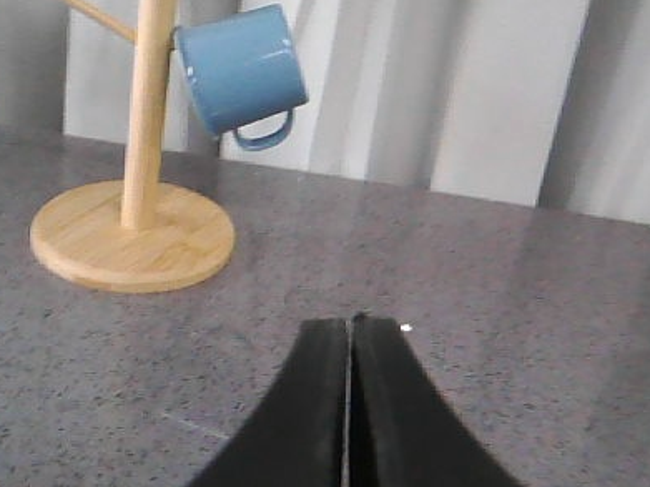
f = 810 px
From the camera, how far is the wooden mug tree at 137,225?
~55 centimeters.
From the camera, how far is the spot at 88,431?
~41 centimeters.
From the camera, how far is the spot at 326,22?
~63 centimeters.
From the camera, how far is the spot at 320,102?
~67 centimeters.
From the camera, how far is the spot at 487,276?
~59 centimeters.
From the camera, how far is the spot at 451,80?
~67 centimeters.
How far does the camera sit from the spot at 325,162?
~70 centimeters.
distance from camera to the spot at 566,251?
~65 centimeters.
